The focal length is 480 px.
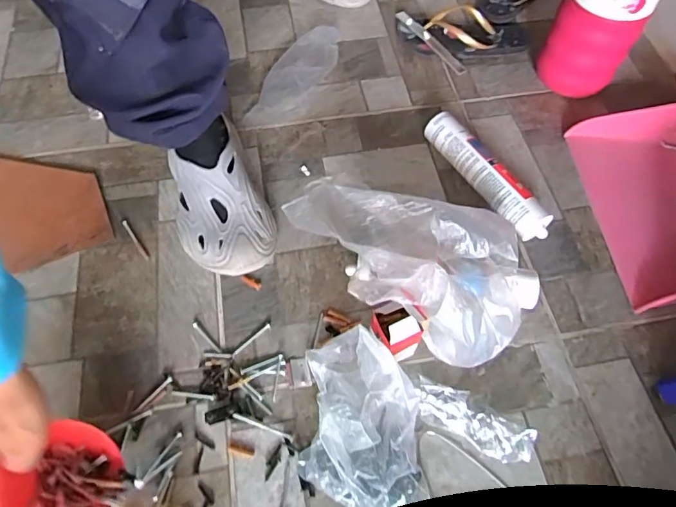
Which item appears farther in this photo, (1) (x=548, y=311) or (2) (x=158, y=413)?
(1) (x=548, y=311)

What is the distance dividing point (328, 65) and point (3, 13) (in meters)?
0.657

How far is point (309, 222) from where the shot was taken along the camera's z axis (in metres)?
0.542

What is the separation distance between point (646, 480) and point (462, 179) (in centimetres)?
42.2

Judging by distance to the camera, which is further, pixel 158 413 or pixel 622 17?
pixel 622 17

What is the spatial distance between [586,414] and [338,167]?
45.0 cm

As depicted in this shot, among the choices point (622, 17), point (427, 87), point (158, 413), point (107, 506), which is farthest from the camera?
point (427, 87)

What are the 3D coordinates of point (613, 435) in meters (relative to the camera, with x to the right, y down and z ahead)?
(0.309, 0.204, 0.539)

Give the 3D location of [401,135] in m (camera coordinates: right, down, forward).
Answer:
(0.099, -0.185, 0.753)

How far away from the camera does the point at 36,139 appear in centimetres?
72.2

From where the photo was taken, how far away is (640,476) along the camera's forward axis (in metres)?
0.513

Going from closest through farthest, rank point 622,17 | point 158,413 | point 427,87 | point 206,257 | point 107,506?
1. point 107,506
2. point 158,413
3. point 206,257
4. point 622,17
5. point 427,87

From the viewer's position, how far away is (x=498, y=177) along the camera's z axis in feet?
2.143

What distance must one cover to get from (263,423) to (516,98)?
0.639 metres

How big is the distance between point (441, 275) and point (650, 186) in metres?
0.474

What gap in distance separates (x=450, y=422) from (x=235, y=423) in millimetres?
234

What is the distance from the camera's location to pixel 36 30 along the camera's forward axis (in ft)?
2.744

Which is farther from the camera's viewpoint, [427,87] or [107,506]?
[427,87]

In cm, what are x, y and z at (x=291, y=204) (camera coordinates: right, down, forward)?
(-5.6, -5.9, 57.4)

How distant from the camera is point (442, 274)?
44.6cm

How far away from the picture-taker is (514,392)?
0.560 m

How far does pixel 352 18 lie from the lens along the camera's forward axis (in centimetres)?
90.4

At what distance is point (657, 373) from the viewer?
1.868 ft
